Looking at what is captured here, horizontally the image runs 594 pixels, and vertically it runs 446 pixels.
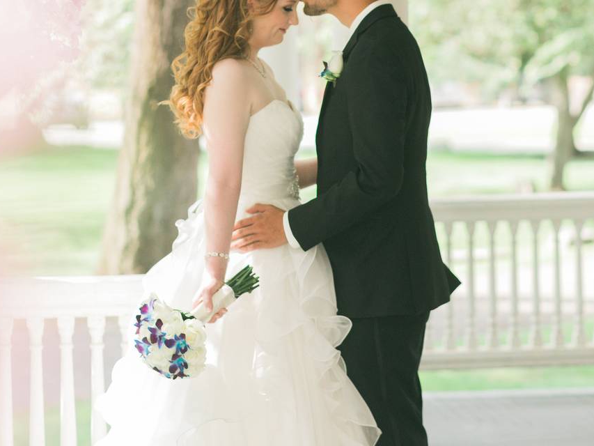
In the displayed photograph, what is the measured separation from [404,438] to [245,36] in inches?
46.4

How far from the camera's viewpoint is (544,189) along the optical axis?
28.9 m

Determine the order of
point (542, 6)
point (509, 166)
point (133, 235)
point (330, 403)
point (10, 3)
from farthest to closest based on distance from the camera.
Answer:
1. point (509, 166)
2. point (542, 6)
3. point (133, 235)
4. point (330, 403)
5. point (10, 3)

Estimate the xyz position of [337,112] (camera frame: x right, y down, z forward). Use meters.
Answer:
(0.10, -0.29, 4.10)

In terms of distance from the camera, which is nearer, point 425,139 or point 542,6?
point 425,139

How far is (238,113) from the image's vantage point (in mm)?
4177

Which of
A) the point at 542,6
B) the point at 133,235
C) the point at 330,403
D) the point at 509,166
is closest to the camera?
the point at 330,403

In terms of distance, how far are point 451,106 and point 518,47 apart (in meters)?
11.1

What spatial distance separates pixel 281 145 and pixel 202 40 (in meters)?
0.36

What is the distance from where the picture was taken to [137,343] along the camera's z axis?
12.4 feet

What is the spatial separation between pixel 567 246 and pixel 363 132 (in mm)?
19123

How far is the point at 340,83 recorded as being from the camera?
406 cm

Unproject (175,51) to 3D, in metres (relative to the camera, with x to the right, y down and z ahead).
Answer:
(-1.05, -1.48, 13.63)

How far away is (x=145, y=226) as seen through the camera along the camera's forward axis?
14071 millimetres

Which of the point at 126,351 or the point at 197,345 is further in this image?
the point at 126,351

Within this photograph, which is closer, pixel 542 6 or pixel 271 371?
pixel 271 371

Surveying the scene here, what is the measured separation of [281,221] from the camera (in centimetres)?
422

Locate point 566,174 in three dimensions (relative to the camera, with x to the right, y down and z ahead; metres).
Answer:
(5.24, -0.94, 30.66)

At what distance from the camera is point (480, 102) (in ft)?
126

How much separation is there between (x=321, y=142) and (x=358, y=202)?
1.03 feet

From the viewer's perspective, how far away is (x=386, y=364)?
4.14 m

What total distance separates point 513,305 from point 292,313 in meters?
4.49

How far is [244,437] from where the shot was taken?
4.13 meters
